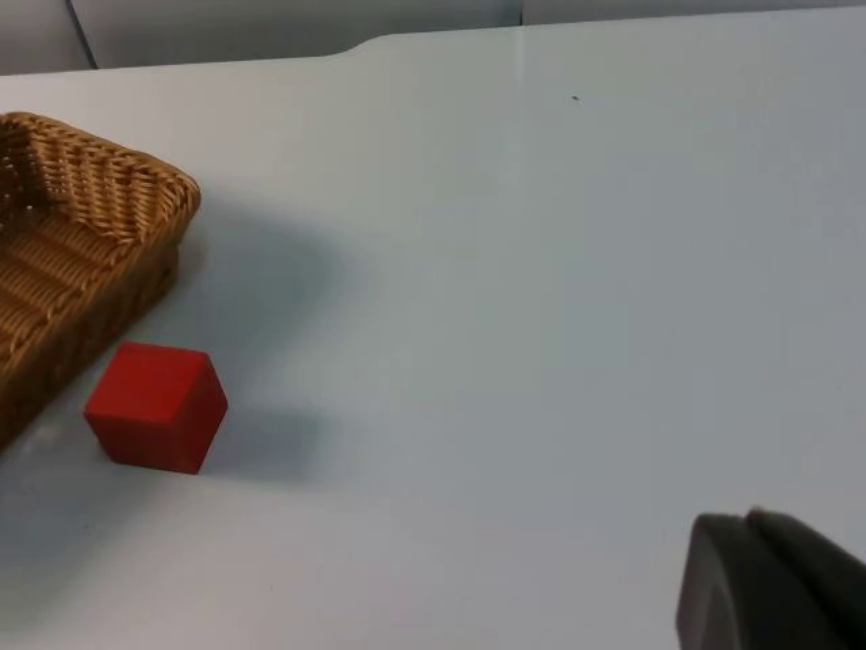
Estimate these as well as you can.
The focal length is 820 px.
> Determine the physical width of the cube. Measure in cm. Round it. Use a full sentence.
The physical width of the cube comes out to 7 centimeters.
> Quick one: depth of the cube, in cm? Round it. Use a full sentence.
The camera is separated from the cube by 42 centimeters.
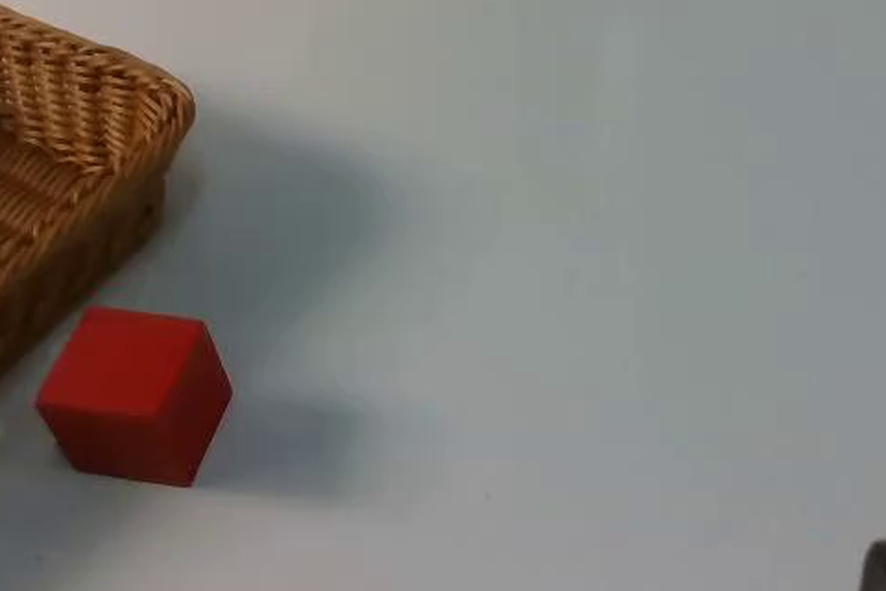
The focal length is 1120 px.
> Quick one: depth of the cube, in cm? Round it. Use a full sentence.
The camera is separated from the cube by 42 centimeters.
